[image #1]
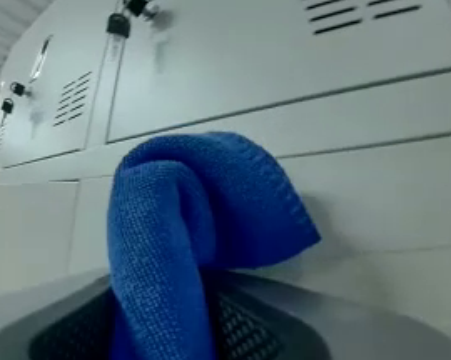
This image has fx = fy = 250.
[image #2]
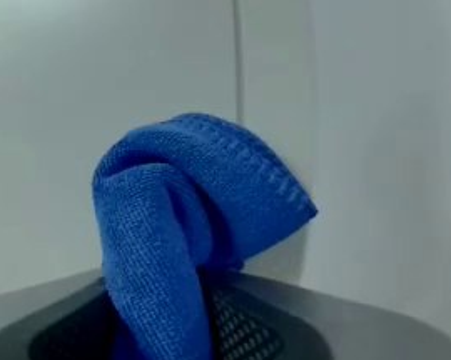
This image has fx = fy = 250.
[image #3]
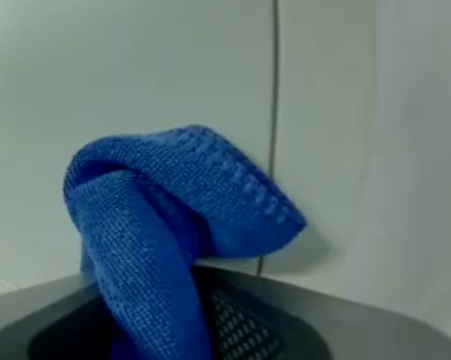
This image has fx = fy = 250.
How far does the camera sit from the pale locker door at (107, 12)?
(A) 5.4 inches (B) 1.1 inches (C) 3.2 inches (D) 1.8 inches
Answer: C
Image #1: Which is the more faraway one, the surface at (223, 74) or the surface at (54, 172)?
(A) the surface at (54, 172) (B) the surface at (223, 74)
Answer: A
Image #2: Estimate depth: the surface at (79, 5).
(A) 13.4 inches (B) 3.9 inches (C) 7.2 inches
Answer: B
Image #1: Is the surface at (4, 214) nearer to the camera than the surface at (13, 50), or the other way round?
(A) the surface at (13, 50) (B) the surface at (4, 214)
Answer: B
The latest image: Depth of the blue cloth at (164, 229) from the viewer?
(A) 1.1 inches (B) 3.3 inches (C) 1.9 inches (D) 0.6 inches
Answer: B
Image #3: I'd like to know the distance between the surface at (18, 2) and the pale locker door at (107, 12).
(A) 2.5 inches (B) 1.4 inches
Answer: A
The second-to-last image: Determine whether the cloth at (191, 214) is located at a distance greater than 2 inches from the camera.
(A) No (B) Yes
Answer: B
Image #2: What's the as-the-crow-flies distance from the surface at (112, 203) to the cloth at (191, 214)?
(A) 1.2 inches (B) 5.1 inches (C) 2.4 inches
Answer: A
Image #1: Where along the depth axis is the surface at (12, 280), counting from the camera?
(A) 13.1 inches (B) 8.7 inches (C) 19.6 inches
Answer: B
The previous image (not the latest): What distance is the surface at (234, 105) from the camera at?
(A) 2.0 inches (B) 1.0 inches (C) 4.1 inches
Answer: C
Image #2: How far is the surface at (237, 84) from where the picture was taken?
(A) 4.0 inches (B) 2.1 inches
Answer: A
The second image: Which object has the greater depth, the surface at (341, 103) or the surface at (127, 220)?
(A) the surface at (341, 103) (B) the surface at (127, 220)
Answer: A
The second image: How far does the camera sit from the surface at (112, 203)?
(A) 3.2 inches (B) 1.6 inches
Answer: A
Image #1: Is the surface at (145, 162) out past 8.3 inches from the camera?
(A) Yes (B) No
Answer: B
